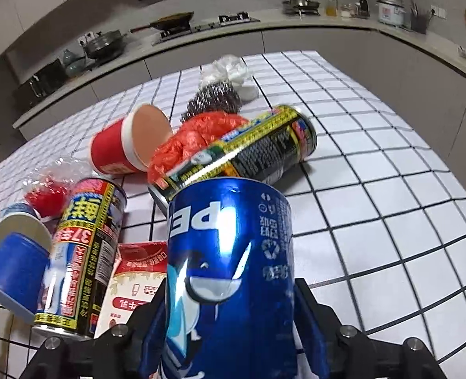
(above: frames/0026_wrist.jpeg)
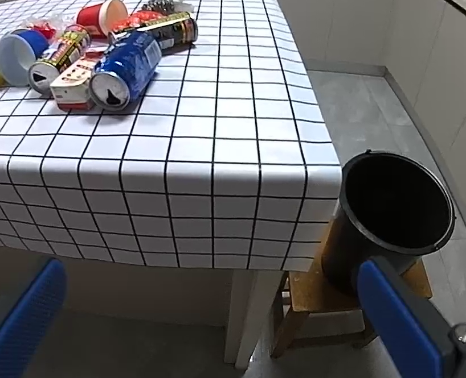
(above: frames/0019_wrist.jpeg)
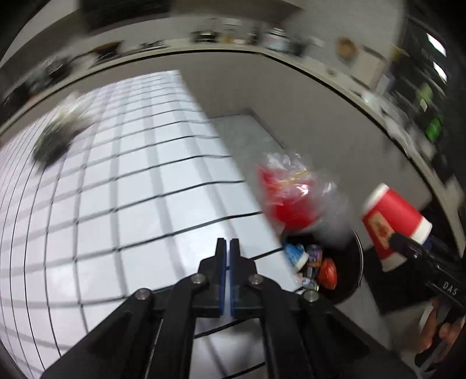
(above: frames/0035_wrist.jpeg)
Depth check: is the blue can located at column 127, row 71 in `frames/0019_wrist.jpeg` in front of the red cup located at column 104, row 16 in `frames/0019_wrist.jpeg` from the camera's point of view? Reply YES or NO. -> YES
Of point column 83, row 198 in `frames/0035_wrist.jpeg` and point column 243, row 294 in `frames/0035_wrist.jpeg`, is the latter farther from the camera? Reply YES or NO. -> NO
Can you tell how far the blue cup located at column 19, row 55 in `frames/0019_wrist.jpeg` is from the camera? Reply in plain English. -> Relative to the camera, the blue cup located at column 19, row 55 in `frames/0019_wrist.jpeg` sits at a depth of 0.369 meters.
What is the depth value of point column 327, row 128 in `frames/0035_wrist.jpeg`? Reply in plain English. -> The photo places point column 327, row 128 in `frames/0035_wrist.jpeg` at a depth of 0.998 meters.
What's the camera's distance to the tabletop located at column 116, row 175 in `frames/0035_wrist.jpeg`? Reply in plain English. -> In camera coordinates, the tabletop located at column 116, row 175 in `frames/0035_wrist.jpeg` has a depth of 0.161 meters.
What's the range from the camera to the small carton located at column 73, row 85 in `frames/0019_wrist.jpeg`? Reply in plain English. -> Seen from the camera, the small carton located at column 73, row 85 in `frames/0019_wrist.jpeg` lies at a depth of 0.328 meters.
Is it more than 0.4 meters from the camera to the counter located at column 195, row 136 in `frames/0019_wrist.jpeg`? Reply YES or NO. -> NO
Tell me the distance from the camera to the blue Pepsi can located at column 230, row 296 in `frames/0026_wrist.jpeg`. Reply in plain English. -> Measured from the camera, the blue Pepsi can located at column 230, row 296 in `frames/0026_wrist.jpeg` is 0.076 meters away.
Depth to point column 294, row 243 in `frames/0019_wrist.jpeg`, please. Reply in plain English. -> The distance between the lens and point column 294, row 243 in `frames/0019_wrist.jpeg` is 0.359 meters.
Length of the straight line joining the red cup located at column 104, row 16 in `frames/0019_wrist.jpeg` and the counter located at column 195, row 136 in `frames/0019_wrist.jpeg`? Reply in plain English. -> The actual distance between the red cup located at column 104, row 16 in `frames/0019_wrist.jpeg` and the counter located at column 195, row 136 in `frames/0019_wrist.jpeg` is close to 0.279 meters.
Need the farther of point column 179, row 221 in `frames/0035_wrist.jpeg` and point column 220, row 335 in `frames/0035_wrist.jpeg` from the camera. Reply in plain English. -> Of point column 179, row 221 in `frames/0035_wrist.jpeg` and point column 220, row 335 in `frames/0035_wrist.jpeg`, the one with the larger depth is point column 179, row 221 in `frames/0035_wrist.jpeg`.
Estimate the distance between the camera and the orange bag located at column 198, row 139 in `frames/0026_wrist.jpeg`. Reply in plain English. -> The estimated depth of the orange bag located at column 198, row 139 in `frames/0026_wrist.jpeg` from the camera is 0.197 meters.
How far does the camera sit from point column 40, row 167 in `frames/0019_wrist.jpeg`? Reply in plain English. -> From the lens, point column 40, row 167 in `frames/0019_wrist.jpeg` is about 0.287 meters away.
